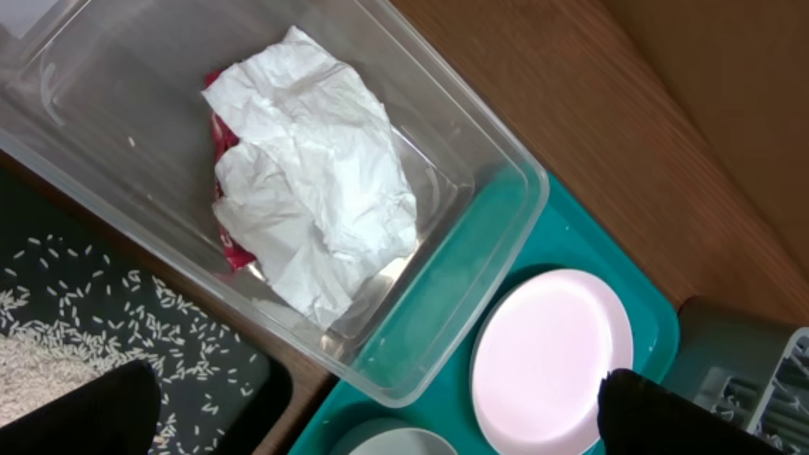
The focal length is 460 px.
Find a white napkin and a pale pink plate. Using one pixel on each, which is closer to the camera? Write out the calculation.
White napkin: at (314, 208), depth ≈ 30.4 cm
Pale pink plate: at (555, 340), depth ≈ 44.5 cm
Comparison: 30.4 < 44.5
Answer: white napkin
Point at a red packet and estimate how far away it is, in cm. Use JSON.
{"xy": [239, 258], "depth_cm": 29.6}
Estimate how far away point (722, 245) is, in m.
0.538
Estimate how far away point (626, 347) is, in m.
0.461
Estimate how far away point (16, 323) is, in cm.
29.1
